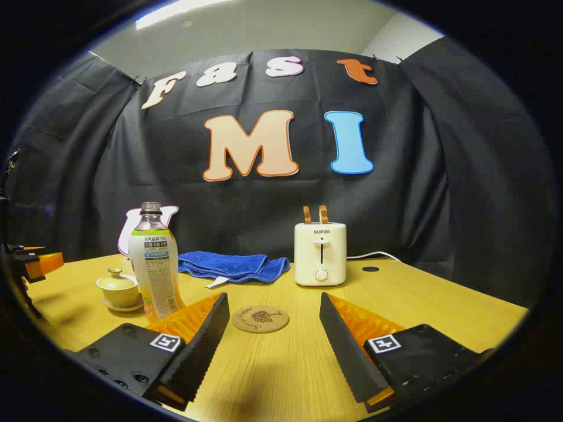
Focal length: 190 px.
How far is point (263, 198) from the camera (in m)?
0.748
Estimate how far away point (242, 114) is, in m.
0.709
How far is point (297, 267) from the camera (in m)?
0.475
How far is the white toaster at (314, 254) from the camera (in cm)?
48.4
